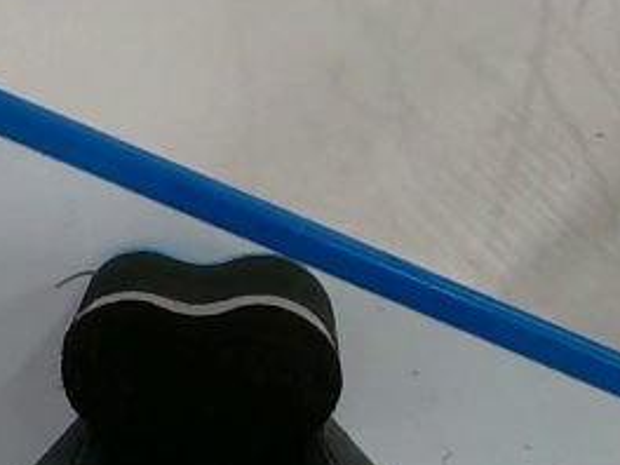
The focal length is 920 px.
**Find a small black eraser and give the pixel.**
(203, 365)

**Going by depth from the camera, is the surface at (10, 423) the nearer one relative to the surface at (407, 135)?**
Yes

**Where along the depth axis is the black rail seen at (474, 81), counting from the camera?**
I'd need a view that shows the black rail, and this one doesn't.

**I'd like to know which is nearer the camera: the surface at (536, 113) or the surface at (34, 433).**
The surface at (34, 433)

